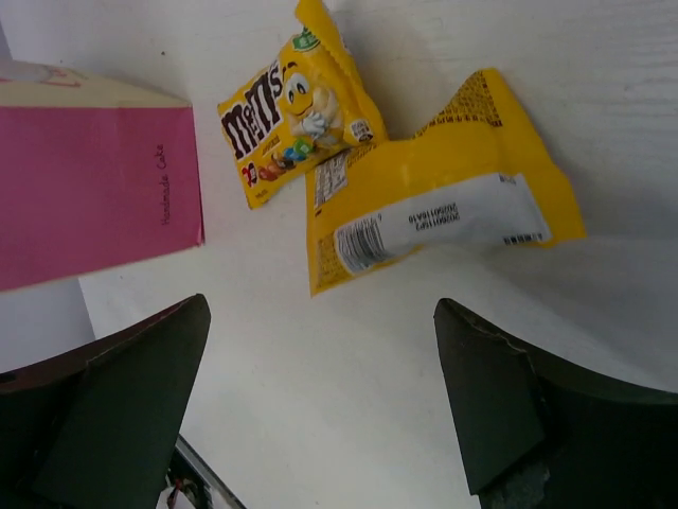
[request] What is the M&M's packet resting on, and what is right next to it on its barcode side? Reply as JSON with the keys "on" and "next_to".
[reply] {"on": "white surface", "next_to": "another yellow packet"}
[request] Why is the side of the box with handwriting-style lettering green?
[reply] It's pink, not green.
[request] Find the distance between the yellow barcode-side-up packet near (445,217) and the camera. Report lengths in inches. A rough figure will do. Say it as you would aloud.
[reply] five inches
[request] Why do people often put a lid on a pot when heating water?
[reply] A lid keeps heat and steam in, so the water boils sooner and uses less energy.
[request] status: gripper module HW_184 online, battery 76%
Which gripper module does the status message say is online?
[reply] The gripper module online is HW_184.
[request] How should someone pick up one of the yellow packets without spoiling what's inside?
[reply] Grip it gently by a crimped end so the contents don't get crushed and the wrapper doesn't tear.
